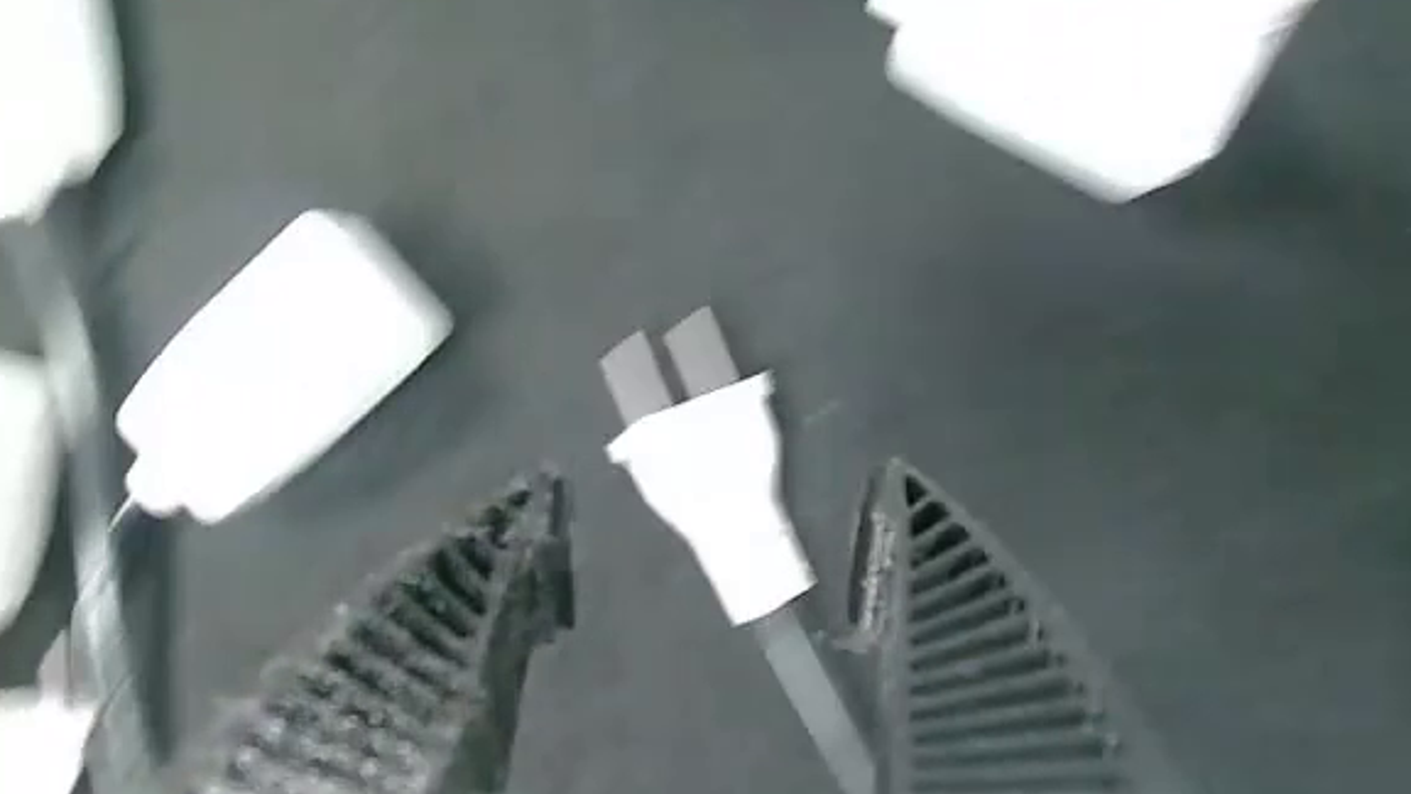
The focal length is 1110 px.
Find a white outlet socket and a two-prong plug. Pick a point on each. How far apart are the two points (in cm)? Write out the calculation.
White outlet socket: pixel (282, 363), depth ≈ 18.2 cm
Two-prong plug: pixel (718, 471), depth ≈ 19.0 cm
Offset across the image ≈ 7.4 cm
Depth offset = 19.0 − 18.2 = 0.8 cm
Straight-line distance = √(offset across the image² + depth offset²) = √(7.4² + 0.8²) = 7.4 cm
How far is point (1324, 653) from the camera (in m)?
0.183
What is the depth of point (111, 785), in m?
0.211
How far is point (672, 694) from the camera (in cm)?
19.8
